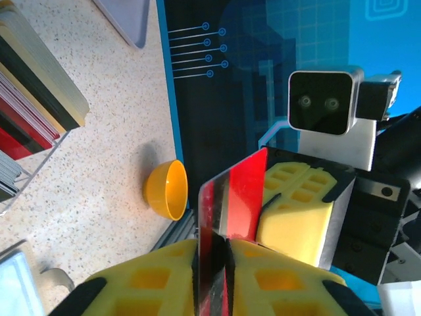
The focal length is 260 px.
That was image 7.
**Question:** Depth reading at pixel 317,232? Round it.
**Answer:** 12 centimeters

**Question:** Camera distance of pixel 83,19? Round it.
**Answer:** 33 centimeters

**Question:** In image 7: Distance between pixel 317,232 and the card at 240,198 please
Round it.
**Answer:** 6 centimeters

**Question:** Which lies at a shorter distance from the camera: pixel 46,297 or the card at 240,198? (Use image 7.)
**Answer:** the card at 240,198

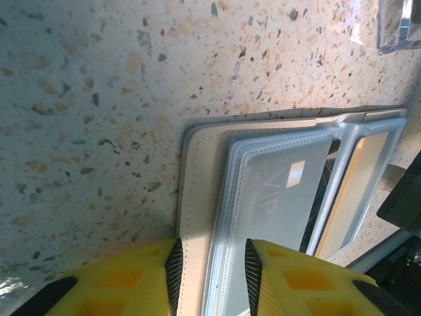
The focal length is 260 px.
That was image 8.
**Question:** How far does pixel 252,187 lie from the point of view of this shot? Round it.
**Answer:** 9 centimeters

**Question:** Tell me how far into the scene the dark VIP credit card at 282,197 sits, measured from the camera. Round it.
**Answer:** 10 centimeters

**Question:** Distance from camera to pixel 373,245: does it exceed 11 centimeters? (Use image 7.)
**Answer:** yes

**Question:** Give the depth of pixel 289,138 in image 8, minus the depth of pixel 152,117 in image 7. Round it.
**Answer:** -42 centimeters

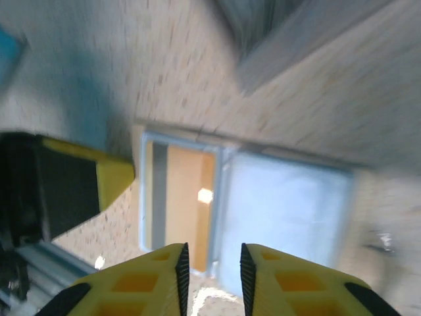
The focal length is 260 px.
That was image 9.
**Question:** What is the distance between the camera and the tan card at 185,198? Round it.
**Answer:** 18 centimeters

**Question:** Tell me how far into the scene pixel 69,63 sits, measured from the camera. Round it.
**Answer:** 21 centimeters

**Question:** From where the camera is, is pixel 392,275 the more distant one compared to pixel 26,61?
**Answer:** no

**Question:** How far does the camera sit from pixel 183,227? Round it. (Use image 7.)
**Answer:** 66 centimeters

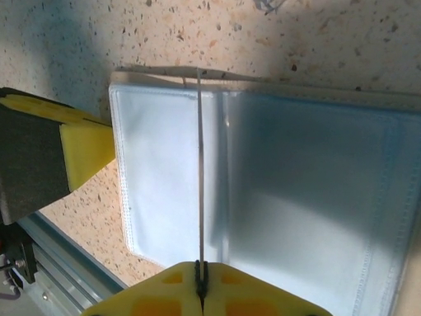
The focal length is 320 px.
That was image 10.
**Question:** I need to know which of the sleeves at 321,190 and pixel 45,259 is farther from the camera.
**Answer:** pixel 45,259

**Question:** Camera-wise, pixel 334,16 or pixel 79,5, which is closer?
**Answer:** pixel 334,16

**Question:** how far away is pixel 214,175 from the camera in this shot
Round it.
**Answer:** 14 centimeters

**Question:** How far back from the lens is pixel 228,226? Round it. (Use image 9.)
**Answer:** 17 centimeters

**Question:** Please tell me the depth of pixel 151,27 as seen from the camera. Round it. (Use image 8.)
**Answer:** 6 centimeters

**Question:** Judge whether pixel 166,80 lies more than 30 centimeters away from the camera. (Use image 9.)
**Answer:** no

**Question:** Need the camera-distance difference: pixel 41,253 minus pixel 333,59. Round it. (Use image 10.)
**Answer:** 25 centimeters

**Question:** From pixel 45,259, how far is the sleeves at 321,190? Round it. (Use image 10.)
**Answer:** 34 centimeters

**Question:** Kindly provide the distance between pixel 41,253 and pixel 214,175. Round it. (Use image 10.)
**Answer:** 30 centimeters

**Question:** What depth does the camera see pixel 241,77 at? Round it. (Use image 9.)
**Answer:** 15 centimeters

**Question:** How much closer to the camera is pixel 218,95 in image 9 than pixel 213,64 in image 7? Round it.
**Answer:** 48 centimeters

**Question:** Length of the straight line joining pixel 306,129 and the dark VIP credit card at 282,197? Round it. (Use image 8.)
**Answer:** 3 centimeters

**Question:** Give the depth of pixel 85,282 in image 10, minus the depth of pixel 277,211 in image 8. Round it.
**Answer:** 19 centimeters

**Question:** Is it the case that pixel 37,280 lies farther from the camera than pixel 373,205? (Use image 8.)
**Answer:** no

